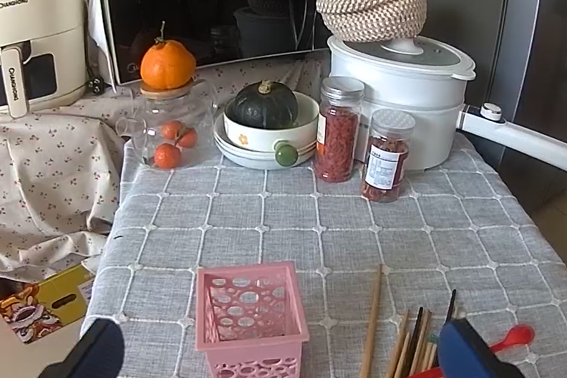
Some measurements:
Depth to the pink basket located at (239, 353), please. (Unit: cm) Somewhere near 25.2 cm.
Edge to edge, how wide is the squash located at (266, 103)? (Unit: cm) Looks like 10.1 cm.
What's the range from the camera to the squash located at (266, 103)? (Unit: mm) Looks like 545 mm.
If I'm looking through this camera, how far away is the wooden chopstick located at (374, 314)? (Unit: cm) 37.1 cm from the camera.
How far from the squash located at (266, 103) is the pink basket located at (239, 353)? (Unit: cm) Roughly 39.1 cm.
